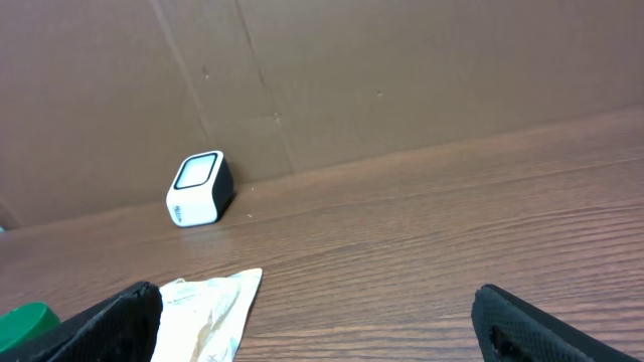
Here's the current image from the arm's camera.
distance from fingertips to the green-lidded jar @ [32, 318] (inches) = 14
